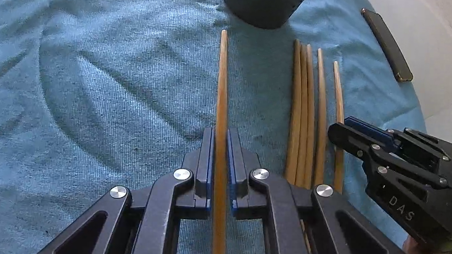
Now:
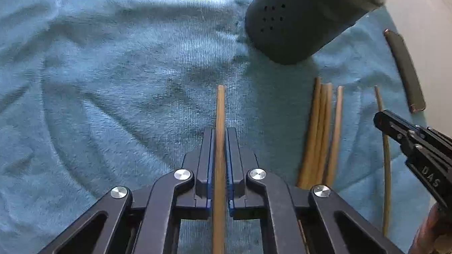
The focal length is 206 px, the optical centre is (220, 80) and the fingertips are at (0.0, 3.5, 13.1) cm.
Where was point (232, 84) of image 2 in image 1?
[214, 43]
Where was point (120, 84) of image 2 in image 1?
[112, 44]
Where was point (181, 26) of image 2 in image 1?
out of view
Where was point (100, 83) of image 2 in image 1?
[94, 43]
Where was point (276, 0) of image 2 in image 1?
out of view
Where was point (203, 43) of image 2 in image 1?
[186, 11]
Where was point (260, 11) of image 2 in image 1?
out of view
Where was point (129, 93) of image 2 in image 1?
[121, 50]
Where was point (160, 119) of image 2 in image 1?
[148, 70]
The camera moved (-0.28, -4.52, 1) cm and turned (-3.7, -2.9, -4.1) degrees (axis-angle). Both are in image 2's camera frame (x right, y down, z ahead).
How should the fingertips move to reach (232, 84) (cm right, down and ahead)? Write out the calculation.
Match in image 1: (214, 43)
Lens distortion: small
Without the rotation = (214, 43) rotated by (3.7, 2.9, 4.1) degrees = (228, 29)
Disparity in y = 29 - 84 = -55 px
Pixels from centre = 29 - 80 = -51 px
Depth = (focal length · move down - pixels from centre · move ahead) / disparity = (206 · (-4.52) - (-51) · 1) / (-55) = (-931.12 - (-51)) / (-55) = -880.12 / (-55) = 16.0 cm
Right of the camera = (x - centre x) · depth / focal length = (232 - 220) · 16.0 / 206 = 0.9 cm
Down from the camera = (y - centre y) · depth / focal length = (84 - 80) · 16.0 / 206 = 0.3 cm
From the fingertips = (right, down, depth) - fingertips = (0.9, 0.3, 16.0) - (0.0, 3.5, 13.1) = (0.9, -3.2, 2.9) cm
Between the fingers? no
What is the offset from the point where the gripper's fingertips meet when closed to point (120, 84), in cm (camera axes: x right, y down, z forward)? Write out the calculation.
Match in image 1: (112, 44)
Lens distortion: too large to triangulate
Depth ≈ 13.0 cm
Right of the camera ≈ -6.9 cm
Down from the camera ≈ 0.3 cm
From the fingertips = (right, down, depth) - fingertips = (-6.9, 0.3, 13.0) - (0.0, 3.5, 13.1) = (-6.9, -3.2, -0.1) cm
Between the fingers? no
